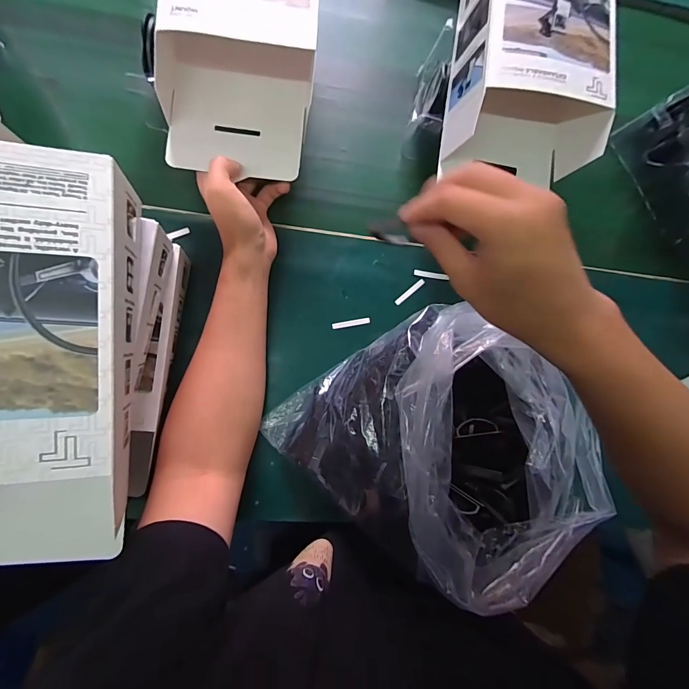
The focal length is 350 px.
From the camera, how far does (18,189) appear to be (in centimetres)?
17.9

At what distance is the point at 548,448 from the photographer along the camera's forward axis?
13.82 inches

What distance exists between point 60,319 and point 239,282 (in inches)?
6.80

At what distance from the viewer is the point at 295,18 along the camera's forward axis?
0.308 meters

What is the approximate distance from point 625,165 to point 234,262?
555 mm

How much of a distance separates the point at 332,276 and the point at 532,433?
0.898 feet

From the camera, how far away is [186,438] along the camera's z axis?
1.065ft

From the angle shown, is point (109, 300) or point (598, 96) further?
point (598, 96)

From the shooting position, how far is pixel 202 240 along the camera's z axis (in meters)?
0.413

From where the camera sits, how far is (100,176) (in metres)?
0.190

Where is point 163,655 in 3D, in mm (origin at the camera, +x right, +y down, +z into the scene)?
(-110, 190, 216)

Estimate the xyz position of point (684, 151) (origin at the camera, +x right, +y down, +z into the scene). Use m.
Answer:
(0.431, -0.245, 0.450)

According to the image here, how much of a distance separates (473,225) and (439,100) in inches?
11.70

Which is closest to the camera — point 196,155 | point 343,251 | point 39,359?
point 39,359

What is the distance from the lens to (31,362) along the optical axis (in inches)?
7.13

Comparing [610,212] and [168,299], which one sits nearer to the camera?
[168,299]

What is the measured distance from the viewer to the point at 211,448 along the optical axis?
0.326 meters

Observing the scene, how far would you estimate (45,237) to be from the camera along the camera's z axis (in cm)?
18.3

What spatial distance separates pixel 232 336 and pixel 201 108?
0.223m

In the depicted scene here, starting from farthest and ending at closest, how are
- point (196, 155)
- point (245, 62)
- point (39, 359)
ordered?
point (196, 155), point (245, 62), point (39, 359)

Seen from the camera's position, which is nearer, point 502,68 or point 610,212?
point 502,68

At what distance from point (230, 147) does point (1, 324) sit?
271 millimetres

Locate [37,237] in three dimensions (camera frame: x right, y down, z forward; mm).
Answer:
(-157, -55, 182)
